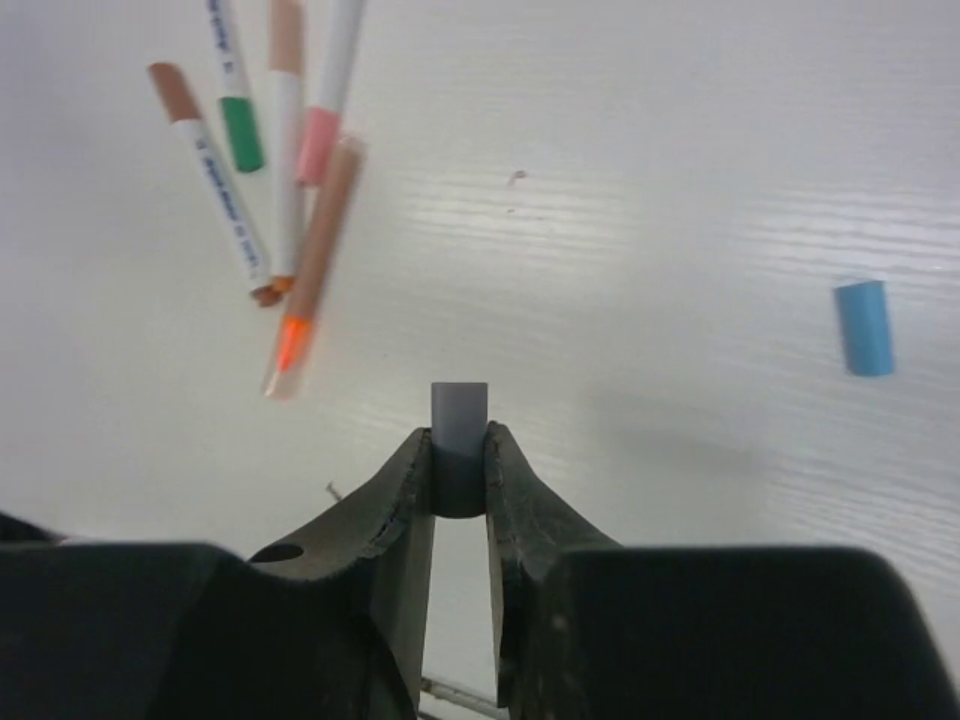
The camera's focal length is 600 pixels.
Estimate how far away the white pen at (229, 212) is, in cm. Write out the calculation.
Physical size ~ 12.5 cm
Edge pixels: (160, 63), (272, 303)
Size in the image = sqrt((272 - 160)**2 + (303 - 63)**2) = 265 px
Depth = focal length * physical size / size in the image = 600 * 12.5 / 265 = 28.3 cm
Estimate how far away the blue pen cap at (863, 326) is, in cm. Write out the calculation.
Physical size ~ 3.1 cm
Edge pixels: (858, 282), (870, 375)
Size in the image = sqrt((870 - 858)**2 + (375 - 282)**2) = 94 px
Depth = focal length * physical size / size in the image = 600 * 3.1 / 94 = 19.8 cm
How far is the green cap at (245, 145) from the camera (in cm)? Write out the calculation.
Physical size ~ 3.2 cm
Edge pixels: (234, 98), (251, 171)
Size in the image = sqrt((251 - 234)**2 + (171 - 98)**2) = 75 px
Depth = focal length * physical size / size in the image = 600 * 3.2 / 75 = 25.6 cm
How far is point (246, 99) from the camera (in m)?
0.26
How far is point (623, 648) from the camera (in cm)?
3.1
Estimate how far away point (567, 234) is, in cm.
22.4
